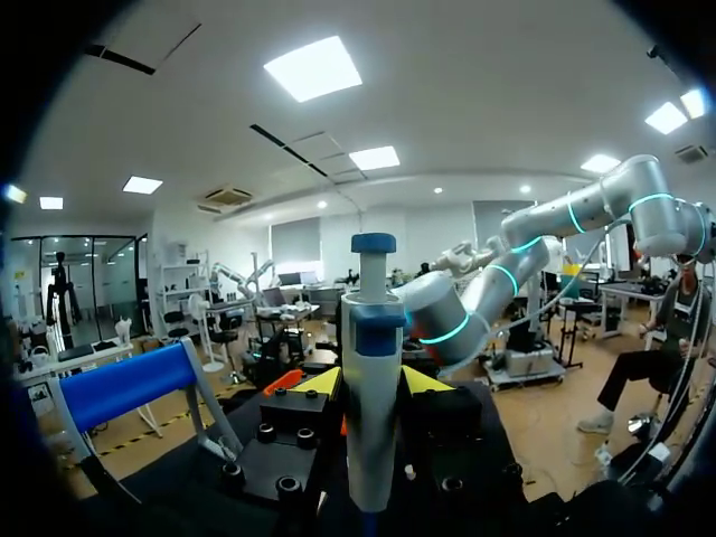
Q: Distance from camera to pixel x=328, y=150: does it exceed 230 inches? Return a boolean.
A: false
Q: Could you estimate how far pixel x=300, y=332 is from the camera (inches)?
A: approximately 106.3 inches
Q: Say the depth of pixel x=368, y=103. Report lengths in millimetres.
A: approximately 1746 millimetres
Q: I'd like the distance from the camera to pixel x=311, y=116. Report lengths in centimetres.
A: approximately 186.3 centimetres
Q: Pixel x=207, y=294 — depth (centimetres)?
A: approximately 427.3 centimetres
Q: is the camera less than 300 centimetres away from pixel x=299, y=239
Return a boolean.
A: false
